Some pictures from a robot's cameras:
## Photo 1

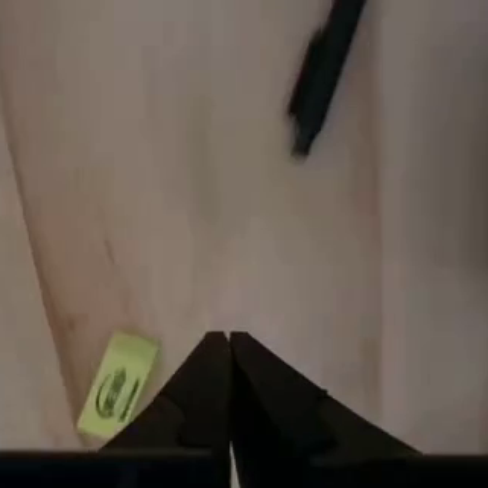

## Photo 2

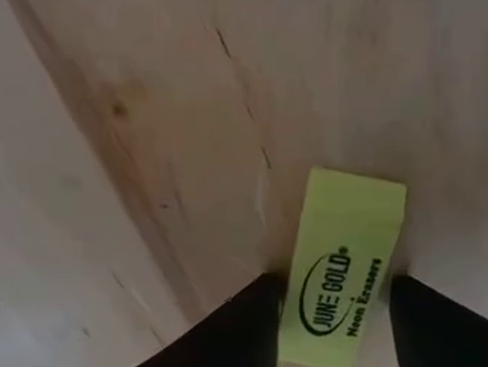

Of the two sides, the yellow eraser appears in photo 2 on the right.
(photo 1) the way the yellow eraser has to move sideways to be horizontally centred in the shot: right.
